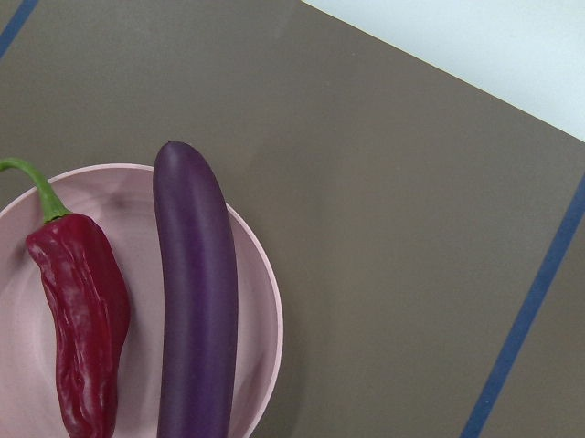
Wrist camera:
viewer distance to point 401,171 ... 28.2cm
viewer distance to point 240,189 ... 28.4cm
viewer distance to point 327,417 ... 26.5cm
